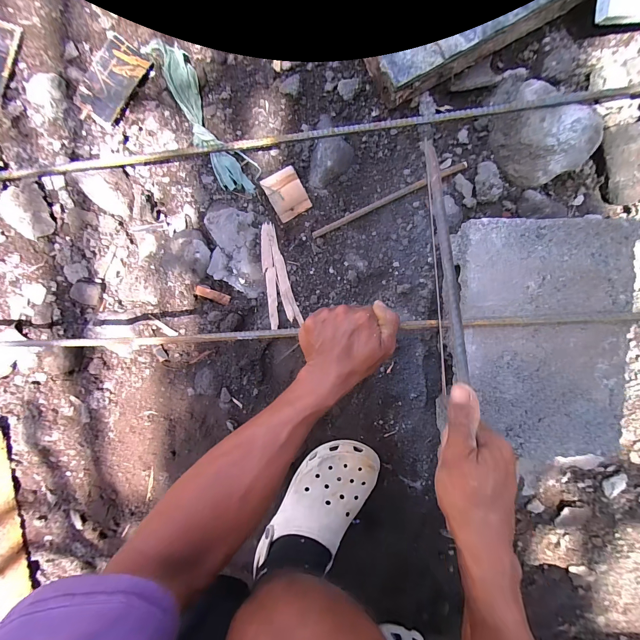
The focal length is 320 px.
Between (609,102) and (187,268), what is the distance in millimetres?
674

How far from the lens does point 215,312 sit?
0.512 m

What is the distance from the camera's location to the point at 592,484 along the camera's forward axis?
50.1cm

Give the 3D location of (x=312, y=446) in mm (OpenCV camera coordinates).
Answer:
(-12, 205, 513)

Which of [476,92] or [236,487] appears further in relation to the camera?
[476,92]

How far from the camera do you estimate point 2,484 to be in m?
0.555

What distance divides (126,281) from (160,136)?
239mm

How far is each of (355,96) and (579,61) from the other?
0.338 meters

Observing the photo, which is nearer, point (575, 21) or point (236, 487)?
point (236, 487)

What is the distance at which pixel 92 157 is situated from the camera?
1.606 ft

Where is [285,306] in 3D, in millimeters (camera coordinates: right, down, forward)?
(-54, -21, 497)

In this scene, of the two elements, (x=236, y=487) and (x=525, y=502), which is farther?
(x=525, y=502)

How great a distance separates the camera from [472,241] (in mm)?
364

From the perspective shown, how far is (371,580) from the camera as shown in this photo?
57.6cm

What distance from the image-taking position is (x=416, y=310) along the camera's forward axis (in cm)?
48.3

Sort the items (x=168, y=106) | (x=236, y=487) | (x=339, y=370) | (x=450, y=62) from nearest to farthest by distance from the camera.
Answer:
(x=236, y=487)
(x=339, y=370)
(x=450, y=62)
(x=168, y=106)

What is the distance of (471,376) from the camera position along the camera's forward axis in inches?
14.68

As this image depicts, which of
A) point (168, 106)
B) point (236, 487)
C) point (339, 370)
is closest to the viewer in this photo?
point (236, 487)

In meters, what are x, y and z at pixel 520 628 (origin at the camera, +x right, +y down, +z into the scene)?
(0.150, 0.230, 0.236)

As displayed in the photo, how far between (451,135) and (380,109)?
0.114 metres

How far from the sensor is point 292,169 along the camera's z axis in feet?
1.589

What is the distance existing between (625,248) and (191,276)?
1.832 feet

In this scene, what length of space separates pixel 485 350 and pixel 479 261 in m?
0.103
